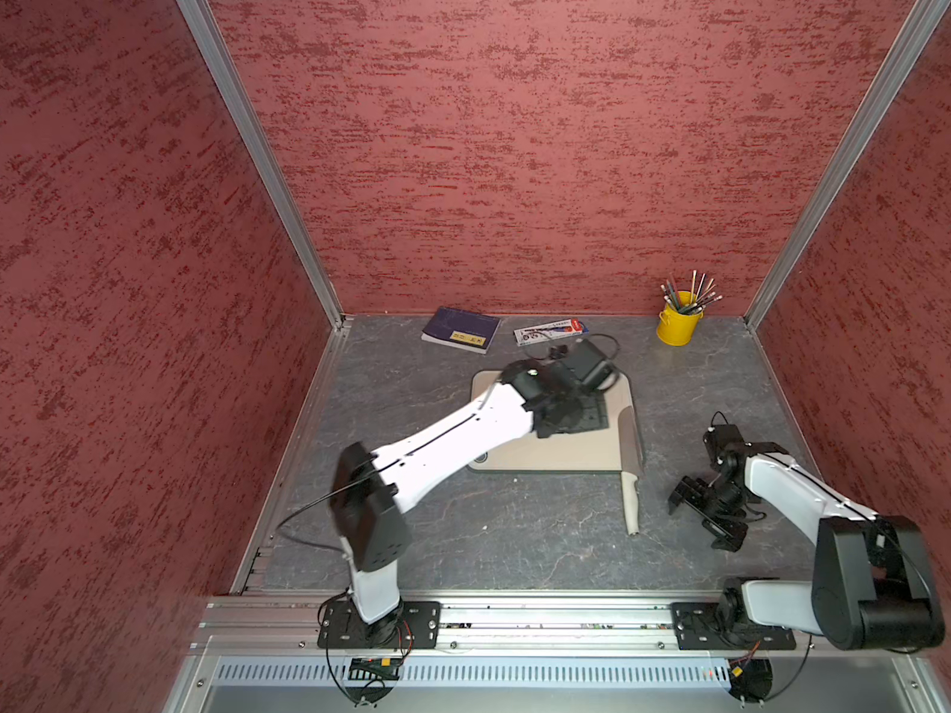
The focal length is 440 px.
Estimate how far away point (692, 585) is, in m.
0.803
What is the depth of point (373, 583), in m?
0.546
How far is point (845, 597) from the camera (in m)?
0.430
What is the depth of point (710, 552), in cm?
84.3
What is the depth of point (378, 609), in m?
0.620
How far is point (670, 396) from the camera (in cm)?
108.0
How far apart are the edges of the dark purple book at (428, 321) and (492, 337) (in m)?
0.188
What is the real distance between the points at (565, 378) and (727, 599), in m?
0.437
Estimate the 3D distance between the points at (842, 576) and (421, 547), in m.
0.675
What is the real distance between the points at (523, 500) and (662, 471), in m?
0.309
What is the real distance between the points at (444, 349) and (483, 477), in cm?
38.1
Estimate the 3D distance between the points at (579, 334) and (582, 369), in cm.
60.6
